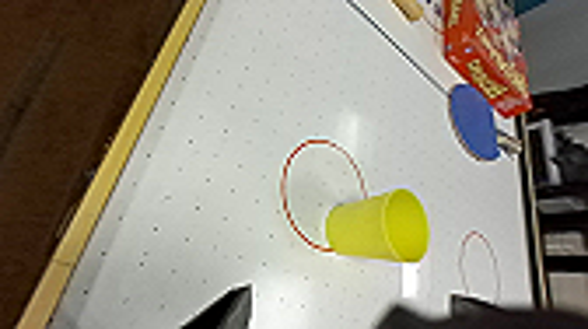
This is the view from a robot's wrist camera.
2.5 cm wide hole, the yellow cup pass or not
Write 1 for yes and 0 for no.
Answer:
0
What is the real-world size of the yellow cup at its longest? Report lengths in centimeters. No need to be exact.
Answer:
10 cm
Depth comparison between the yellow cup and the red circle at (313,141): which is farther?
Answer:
The red circle
